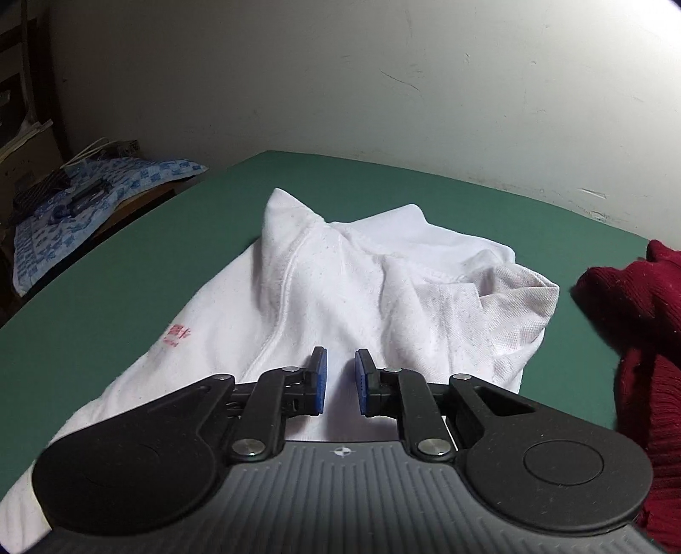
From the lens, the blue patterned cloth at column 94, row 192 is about 52 cm away.
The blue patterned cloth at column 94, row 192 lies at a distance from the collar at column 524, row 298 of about 77 cm.
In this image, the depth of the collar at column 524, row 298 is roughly 17 cm.
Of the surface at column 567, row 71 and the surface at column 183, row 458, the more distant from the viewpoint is the surface at column 567, row 71.
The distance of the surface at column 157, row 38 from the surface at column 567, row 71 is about 84 cm.
